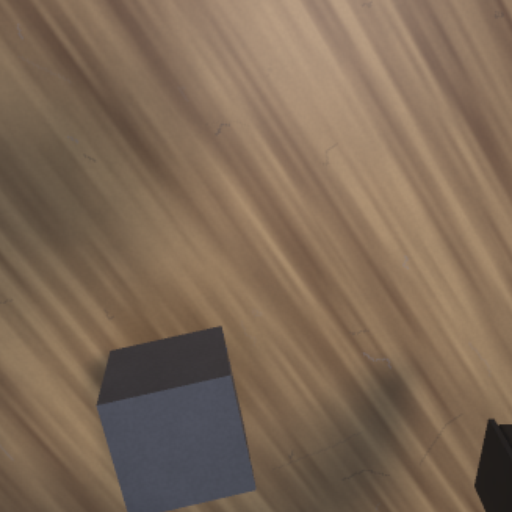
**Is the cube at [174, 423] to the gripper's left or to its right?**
left

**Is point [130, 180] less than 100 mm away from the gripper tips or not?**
yes

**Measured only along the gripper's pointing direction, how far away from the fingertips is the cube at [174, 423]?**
0.8 cm

